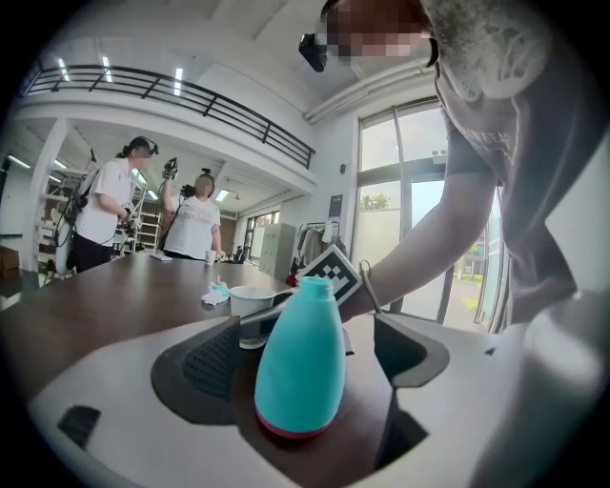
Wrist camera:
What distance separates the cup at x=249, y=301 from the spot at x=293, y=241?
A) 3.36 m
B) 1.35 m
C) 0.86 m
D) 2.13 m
A
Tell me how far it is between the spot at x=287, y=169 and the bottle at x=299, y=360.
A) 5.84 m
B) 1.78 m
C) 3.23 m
C
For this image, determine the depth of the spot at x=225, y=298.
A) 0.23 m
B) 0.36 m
B
